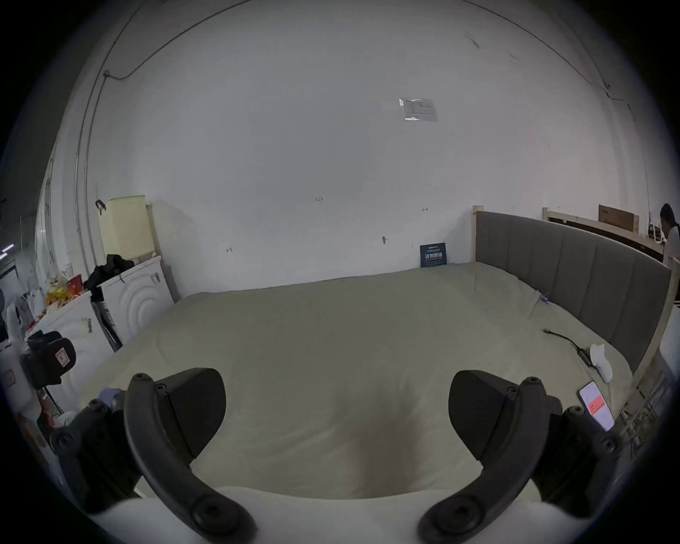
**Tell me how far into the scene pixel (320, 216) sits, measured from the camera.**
111.7 centimeters

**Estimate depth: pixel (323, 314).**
78.6 centimeters

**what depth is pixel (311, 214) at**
111.3 centimeters

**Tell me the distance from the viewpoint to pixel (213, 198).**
108.0 centimeters

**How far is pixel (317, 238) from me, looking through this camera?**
115.7 centimeters

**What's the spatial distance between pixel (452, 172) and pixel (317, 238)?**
93.2 centimeters

